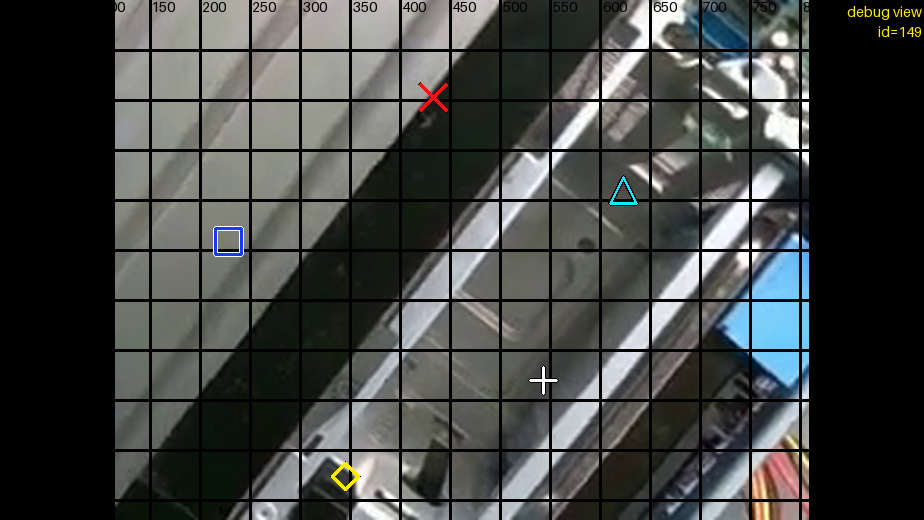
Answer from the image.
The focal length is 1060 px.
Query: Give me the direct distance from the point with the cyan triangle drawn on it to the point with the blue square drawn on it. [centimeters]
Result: 14.3
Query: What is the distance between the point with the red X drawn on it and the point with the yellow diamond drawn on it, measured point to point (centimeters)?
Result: 8.2
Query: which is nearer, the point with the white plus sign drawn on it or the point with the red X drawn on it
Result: point with the red X drawn on it
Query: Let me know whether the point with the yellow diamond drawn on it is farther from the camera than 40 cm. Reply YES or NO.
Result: NO
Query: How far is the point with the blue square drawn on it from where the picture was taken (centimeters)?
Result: 39.1
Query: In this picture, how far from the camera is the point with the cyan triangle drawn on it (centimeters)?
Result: 38.1
